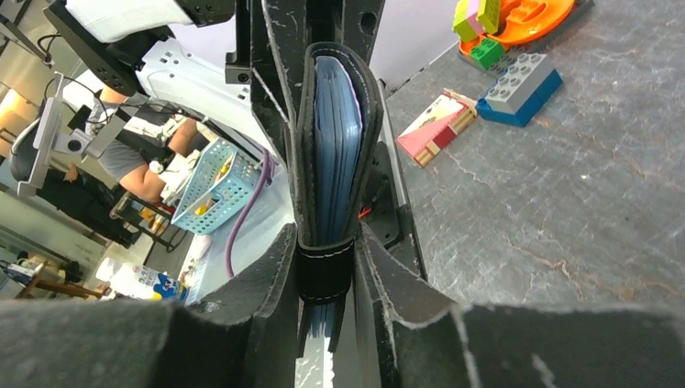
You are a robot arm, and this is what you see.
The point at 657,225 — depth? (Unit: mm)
271
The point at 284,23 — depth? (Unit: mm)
154
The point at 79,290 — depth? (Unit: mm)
4539
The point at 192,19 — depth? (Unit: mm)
308
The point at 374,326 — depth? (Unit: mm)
86
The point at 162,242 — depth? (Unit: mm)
4080
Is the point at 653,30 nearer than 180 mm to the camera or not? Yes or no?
no
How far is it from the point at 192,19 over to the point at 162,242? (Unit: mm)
4210
